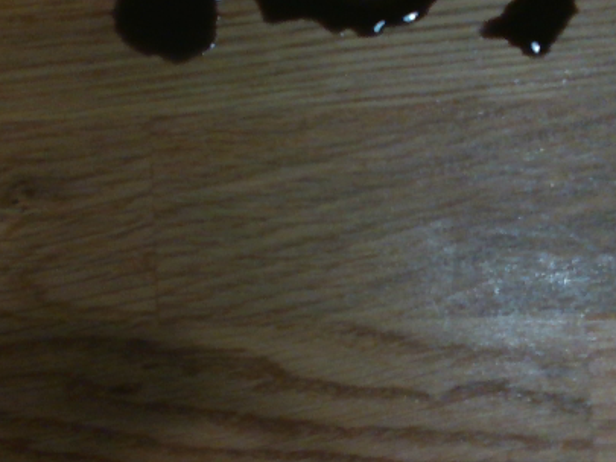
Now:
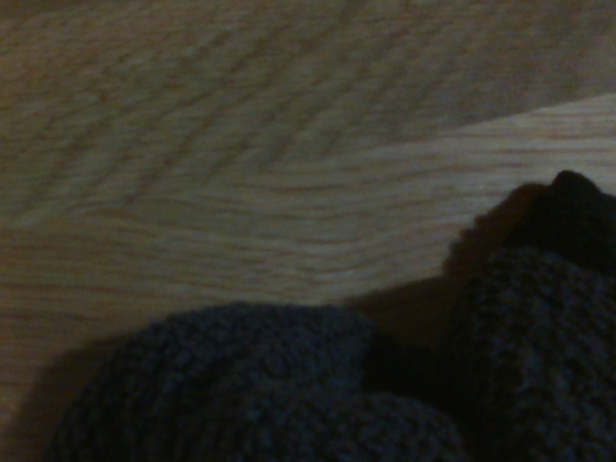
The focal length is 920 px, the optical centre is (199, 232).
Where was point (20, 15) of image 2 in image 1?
out of view
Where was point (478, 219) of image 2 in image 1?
out of view
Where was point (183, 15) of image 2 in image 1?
out of view
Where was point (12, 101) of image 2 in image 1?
out of view
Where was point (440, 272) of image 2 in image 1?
out of view
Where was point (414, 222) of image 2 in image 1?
out of view
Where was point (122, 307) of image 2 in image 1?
out of view
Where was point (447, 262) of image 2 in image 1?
out of view
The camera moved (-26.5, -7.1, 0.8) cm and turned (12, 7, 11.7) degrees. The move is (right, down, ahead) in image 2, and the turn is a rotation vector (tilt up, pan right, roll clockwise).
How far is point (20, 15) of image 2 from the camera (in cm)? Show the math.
In image 1: out of view, so can't triangulate
Depth by eye: about 22.3 cm
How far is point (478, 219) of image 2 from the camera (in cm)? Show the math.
In image 1: out of view, so can't triangulate
Depth by eye: about 22.0 cm
